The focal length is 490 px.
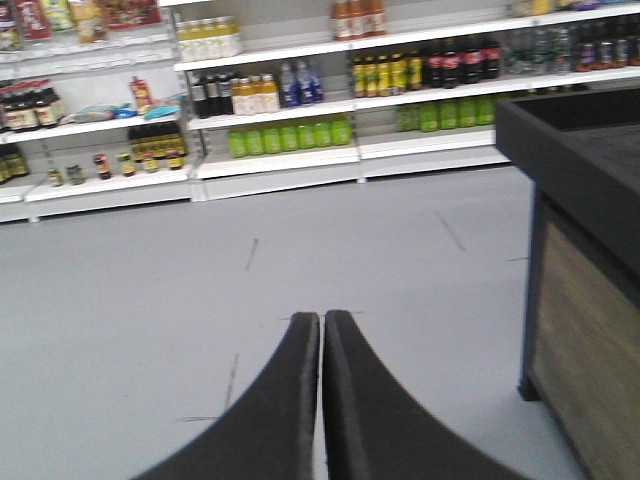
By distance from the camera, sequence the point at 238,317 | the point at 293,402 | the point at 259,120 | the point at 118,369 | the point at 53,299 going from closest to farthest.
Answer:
the point at 293,402, the point at 118,369, the point at 238,317, the point at 53,299, the point at 259,120

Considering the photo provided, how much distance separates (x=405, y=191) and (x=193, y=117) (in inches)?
51.25

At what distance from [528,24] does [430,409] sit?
2084 millimetres

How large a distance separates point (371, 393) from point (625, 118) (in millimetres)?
1159

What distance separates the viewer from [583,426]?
96.9 centimetres

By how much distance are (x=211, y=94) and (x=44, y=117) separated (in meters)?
0.889

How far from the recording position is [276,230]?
2.345m

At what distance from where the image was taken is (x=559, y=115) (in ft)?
3.360

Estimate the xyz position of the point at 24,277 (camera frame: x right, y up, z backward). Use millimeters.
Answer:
(-1306, -230, -2233)

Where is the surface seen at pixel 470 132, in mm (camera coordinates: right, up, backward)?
(869, 531, -2816)

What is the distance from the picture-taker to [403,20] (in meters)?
2.792

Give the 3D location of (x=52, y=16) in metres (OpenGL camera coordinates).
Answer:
(-1.434, 1.139, -2.705)

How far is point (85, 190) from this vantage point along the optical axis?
2759 millimetres

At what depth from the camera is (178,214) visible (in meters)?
2.672

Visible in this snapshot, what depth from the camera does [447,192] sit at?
8.231ft

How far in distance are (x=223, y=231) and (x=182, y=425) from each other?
1178 mm

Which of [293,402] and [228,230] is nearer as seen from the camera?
[293,402]

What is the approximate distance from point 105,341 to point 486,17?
8.322ft

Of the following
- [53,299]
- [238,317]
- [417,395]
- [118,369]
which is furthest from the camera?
[53,299]

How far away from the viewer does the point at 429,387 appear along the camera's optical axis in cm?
135.8

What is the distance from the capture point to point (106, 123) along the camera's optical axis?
8.728 feet

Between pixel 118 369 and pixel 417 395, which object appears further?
pixel 118 369

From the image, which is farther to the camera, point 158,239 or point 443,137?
point 443,137
